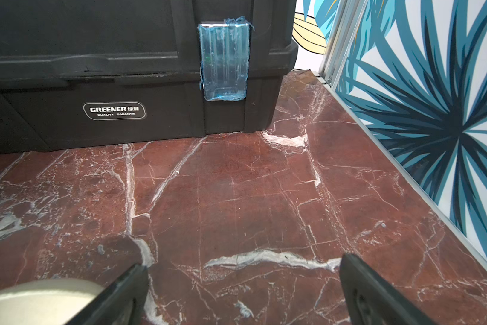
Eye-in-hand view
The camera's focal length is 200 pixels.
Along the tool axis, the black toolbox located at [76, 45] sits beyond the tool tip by 13cm.
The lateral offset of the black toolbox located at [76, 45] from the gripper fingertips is 15cm left.
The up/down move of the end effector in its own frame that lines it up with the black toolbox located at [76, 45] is 8cm up.
